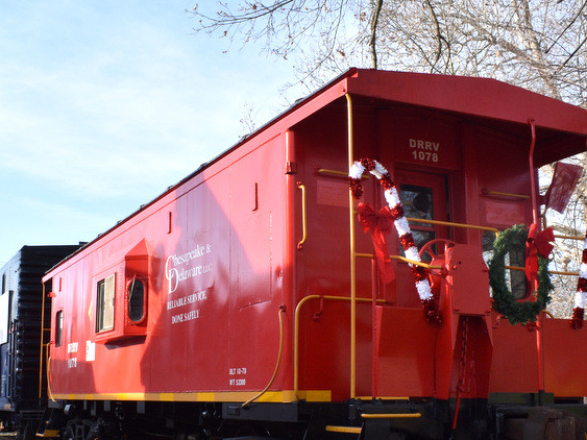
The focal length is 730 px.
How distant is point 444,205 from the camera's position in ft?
22.9

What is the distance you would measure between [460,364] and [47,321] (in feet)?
34.4

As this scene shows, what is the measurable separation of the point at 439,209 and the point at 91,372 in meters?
5.96

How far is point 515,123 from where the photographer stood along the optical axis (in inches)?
263

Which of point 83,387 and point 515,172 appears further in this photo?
point 83,387

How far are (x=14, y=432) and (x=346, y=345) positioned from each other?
1683 cm

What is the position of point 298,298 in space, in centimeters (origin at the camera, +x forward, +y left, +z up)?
(590, -4, -64)

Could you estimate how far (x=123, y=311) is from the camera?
879 cm

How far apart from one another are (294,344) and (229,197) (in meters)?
1.92

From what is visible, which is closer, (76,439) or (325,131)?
(325,131)

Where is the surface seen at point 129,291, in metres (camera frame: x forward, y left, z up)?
(8.83, 2.02, -0.88)

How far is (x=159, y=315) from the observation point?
327 inches

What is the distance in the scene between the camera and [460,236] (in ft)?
22.4

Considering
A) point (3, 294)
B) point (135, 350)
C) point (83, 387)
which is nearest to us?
point (135, 350)

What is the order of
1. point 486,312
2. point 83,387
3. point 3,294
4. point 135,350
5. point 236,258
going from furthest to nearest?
point 3,294 → point 83,387 → point 135,350 → point 236,258 → point 486,312

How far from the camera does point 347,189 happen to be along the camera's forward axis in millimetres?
6500

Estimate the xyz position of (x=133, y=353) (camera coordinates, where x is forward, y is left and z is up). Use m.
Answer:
(8.85, 1.98, -1.66)

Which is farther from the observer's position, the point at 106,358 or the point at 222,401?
the point at 106,358

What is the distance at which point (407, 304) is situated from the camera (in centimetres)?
642

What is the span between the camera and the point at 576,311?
636 cm

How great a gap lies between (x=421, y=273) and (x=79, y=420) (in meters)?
8.09

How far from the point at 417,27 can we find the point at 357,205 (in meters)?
8.62

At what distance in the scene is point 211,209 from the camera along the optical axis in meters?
7.44
